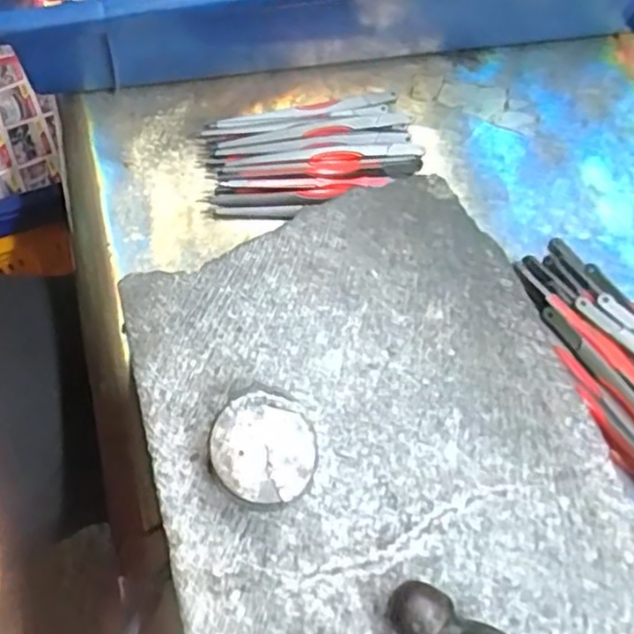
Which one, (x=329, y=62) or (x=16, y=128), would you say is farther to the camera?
(x=16, y=128)

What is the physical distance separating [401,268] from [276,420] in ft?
0.280

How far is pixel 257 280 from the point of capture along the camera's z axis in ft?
0.873

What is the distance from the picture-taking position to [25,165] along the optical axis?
0.646 m

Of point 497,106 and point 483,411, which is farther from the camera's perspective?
point 497,106

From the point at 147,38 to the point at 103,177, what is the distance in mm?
79

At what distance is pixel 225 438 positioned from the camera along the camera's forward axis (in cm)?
22.3

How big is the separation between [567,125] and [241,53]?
0.600 feet

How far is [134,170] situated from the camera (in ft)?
1.128

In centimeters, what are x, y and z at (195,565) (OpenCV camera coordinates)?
(-4.1, 7.9, 22.9)

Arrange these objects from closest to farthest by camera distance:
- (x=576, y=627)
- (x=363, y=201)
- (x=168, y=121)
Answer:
(x=576, y=627), (x=363, y=201), (x=168, y=121)

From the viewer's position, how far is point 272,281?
26.7cm

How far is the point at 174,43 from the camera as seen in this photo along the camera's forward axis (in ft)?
1.105

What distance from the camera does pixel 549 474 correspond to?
253mm

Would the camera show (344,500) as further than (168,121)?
No

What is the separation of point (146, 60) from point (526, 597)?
292mm

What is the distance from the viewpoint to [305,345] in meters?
0.259

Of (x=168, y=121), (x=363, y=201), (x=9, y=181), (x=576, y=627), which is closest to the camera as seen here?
(x=576, y=627)

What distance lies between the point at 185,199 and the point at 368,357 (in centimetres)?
14.1

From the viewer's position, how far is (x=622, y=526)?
9.88 inches

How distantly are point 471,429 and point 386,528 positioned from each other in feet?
0.150

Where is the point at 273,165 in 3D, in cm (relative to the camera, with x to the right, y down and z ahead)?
(-2.3, -8.1, 34.5)

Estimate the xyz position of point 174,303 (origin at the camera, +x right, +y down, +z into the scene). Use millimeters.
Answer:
(-57, -6, 259)
